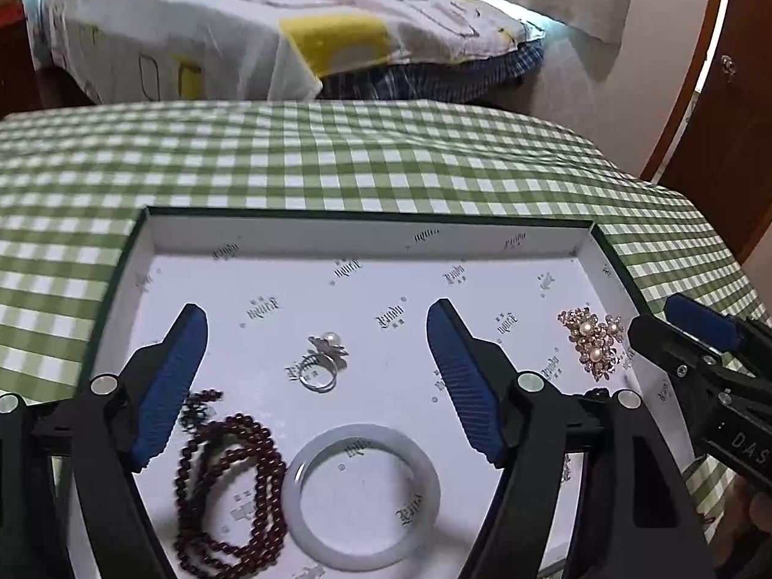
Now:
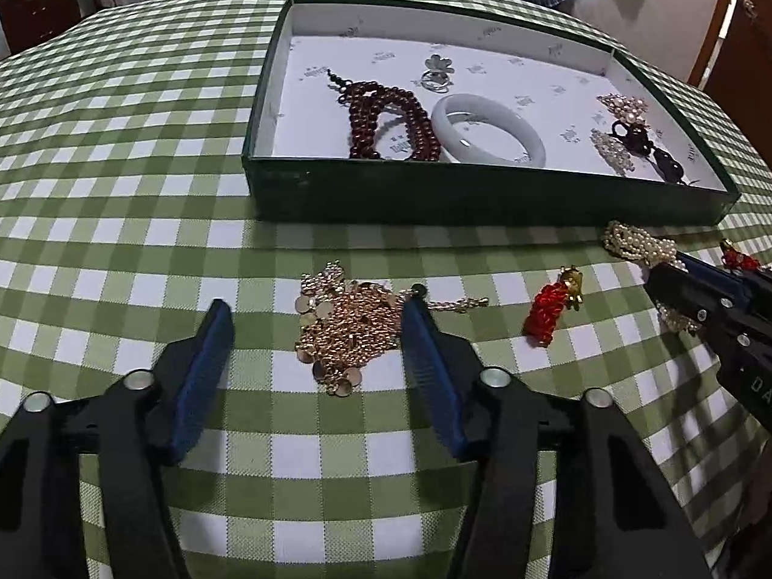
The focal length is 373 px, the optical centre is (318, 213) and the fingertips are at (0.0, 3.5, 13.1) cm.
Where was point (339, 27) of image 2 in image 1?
[213, 245]
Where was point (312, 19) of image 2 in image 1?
[177, 236]
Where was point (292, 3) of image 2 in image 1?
[148, 216]
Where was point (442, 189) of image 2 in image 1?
out of view
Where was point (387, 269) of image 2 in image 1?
out of view
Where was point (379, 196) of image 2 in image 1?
out of view
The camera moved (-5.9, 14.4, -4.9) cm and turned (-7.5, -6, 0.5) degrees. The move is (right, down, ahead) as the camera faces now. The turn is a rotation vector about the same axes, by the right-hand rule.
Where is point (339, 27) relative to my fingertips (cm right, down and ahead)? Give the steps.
In image 1: (213, 245)
Lens distortion: too large to triangulate
Estimated depth: about 28.1 cm
Right of the camera: about 1.8 cm
Down from the camera: about -15.4 cm
Offset = (right, down, depth) - fingertips = (1.8, -15.4, 28.1) - (0.0, 3.5, 13.1) = (1.8, -18.9, 15.0) cm
Between the fingers? no
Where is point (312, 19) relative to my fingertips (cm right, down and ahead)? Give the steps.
In image 1: (177, 236)
Lens distortion: too large to triangulate
Estimated depth: about 27.6 cm
Right of the camera: about -0.4 cm
Down from the camera: about -16.0 cm
Offset = (right, down, depth) - fingertips = (-0.4, -16.0, 27.6) - (0.0, 3.5, 13.1) = (-0.4, -19.5, 14.5) cm
Between the fingers? no
